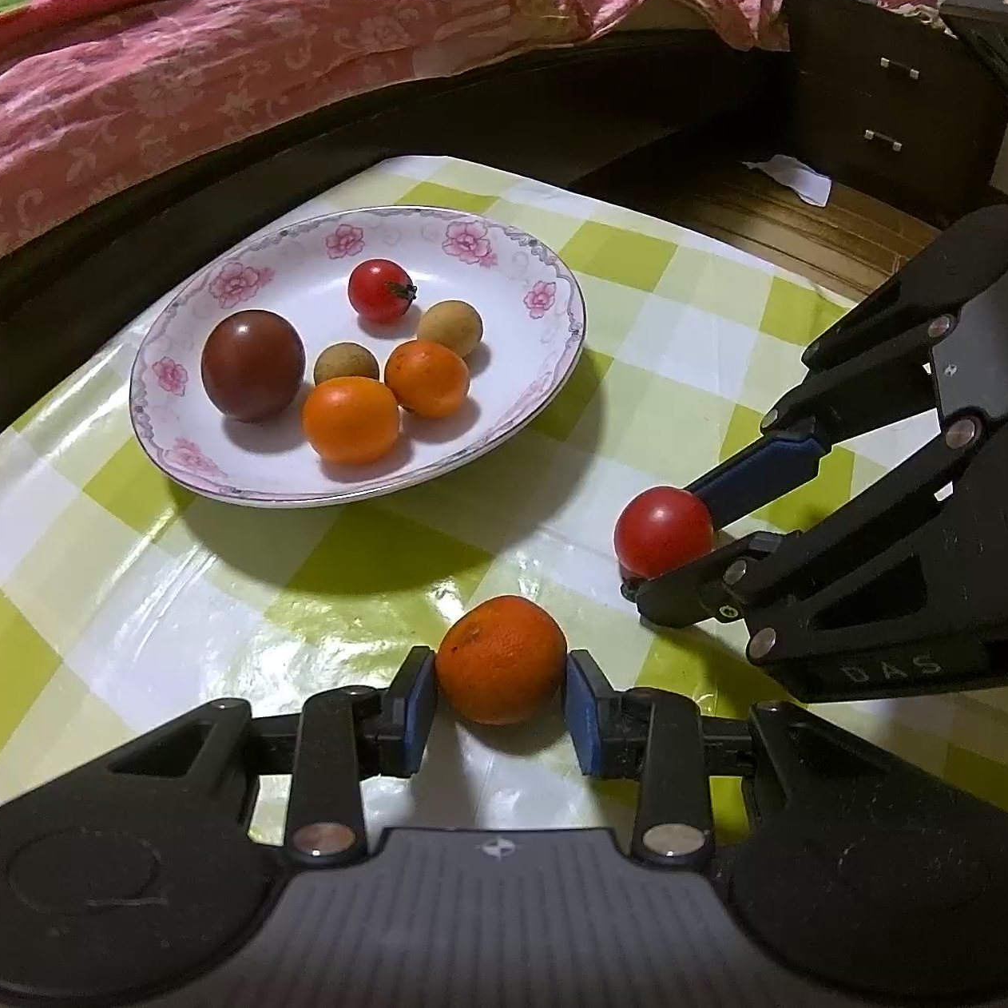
Query: Reply with right or left: which side of the pink floral cover @ <94, 90> is the dark tomato @ <252, 363> on in the image?
Result: right
Query: In the picture, would the pink floral cover @ <94, 90> be moved right or left to get to the red cherry tomato @ <379, 290>?
Result: right
Query: Can you confirm whether the small orange mandarin @ <502, 661> is narrower than 0.01 m? Answer yes or no.
Result: no
Query: In image coordinates, is the dark tomato @ <252, 363> located right or left of the white flowered plate @ <557, 290>?
Result: left
Query: Moving the pink floral cover @ <94, 90> toward the small orange mandarin @ <502, 661>: is that a move to the left or to the right in this view?
Result: right
Query: To get to the dark tomato @ <252, 363>, what vertical direction in the photo does the small orange mandarin @ <502, 661> need to move in?
Result: up
Query: Compared to the small orange mandarin @ <502, 661>, is the white flowered plate @ <557, 290> down or up on screen?
Result: up
